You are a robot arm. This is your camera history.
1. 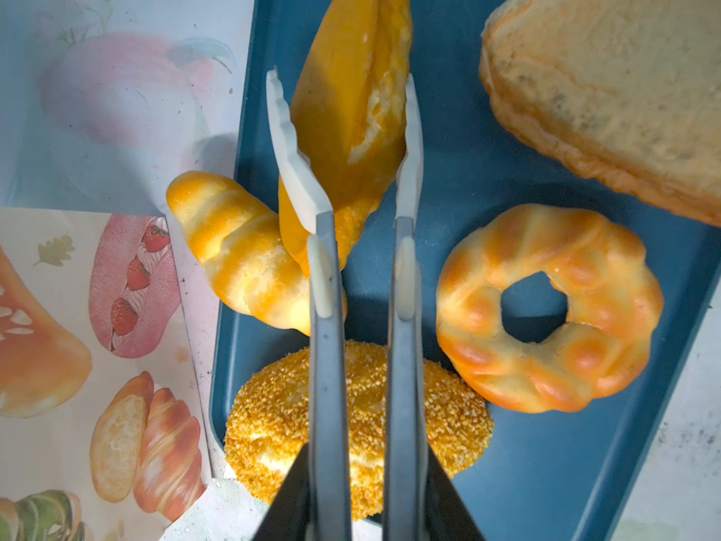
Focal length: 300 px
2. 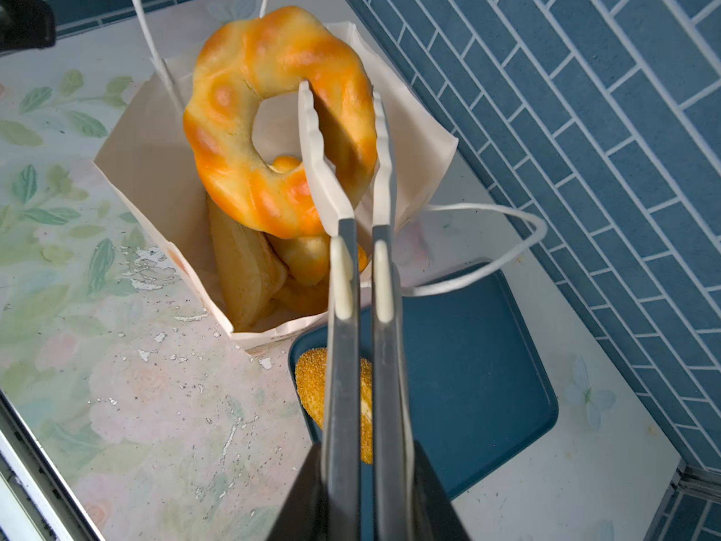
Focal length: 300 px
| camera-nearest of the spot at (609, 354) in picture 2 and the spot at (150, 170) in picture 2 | the spot at (150, 170) in picture 2 |
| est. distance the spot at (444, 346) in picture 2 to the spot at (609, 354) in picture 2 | 358 mm |
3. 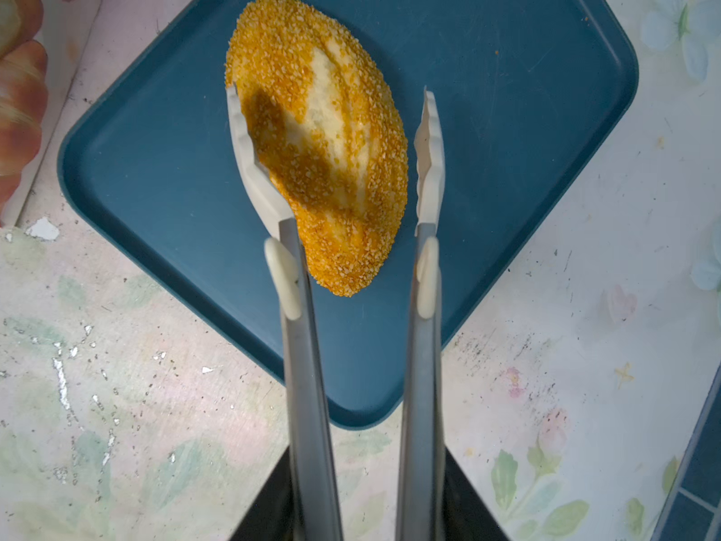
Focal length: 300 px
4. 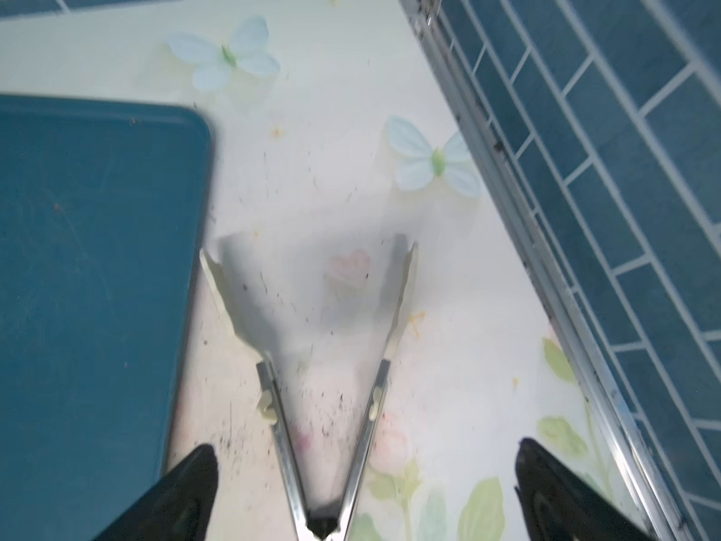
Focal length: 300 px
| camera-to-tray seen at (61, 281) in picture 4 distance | 231 mm |
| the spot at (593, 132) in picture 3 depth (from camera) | 271 mm |
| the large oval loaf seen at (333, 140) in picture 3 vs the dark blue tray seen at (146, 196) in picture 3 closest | the large oval loaf |
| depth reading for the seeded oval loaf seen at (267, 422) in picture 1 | 162 mm |
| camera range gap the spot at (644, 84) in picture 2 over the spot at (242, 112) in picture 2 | 201 mm |
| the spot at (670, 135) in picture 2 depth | 360 mm |
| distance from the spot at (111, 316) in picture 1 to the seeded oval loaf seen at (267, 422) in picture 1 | 113 mm |
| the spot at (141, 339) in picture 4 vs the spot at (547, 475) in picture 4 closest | the spot at (547, 475) in picture 4 |
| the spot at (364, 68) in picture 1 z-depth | 113 mm |
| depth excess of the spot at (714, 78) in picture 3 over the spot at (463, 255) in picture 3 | 55 mm |
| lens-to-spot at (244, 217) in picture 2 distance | 166 mm |
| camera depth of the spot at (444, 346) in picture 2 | 473 mm |
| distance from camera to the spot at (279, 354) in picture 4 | 235 mm |
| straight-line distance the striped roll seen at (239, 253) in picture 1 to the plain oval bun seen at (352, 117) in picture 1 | 96 mm |
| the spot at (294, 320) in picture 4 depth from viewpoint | 245 mm |
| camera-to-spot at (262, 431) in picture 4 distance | 217 mm |
